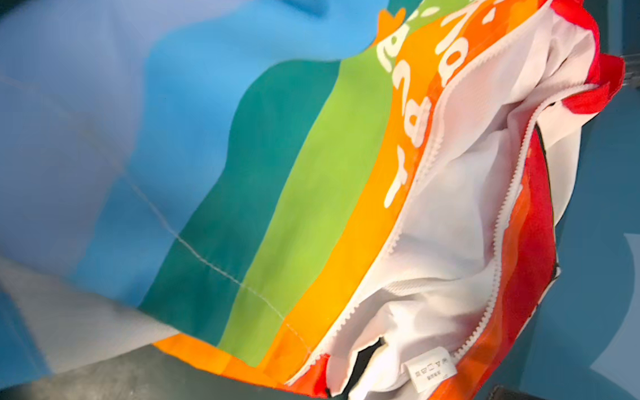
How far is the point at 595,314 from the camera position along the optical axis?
0.647 meters

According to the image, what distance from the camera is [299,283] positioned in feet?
0.467

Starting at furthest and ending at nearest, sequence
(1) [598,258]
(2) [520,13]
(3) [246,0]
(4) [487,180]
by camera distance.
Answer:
(1) [598,258] > (4) [487,180] > (2) [520,13] > (3) [246,0]

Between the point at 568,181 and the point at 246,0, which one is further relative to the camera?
the point at 568,181

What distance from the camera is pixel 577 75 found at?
0.332 m

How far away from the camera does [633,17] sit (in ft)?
2.137

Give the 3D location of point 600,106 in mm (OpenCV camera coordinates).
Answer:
(204, -60, 342)

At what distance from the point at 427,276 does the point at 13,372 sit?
0.664 feet

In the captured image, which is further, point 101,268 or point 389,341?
point 389,341

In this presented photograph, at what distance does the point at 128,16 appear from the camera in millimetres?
79

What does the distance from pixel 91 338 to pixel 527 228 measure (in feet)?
0.963

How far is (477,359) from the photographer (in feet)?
0.858

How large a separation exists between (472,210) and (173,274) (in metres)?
0.217

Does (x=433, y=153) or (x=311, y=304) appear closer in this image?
(x=311, y=304)

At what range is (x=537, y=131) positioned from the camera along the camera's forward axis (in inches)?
13.08

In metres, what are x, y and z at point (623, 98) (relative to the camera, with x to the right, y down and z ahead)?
(0.462, -0.138, 0.724)

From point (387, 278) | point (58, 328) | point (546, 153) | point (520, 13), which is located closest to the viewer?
point (58, 328)

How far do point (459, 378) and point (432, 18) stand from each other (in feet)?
0.657

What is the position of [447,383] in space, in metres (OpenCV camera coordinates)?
(0.082, 0.114, 0.253)

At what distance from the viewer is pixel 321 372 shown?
183mm

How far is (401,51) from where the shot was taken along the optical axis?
0.578 feet

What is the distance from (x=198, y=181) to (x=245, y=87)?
2.7cm

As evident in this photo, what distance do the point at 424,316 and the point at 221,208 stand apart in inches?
6.89
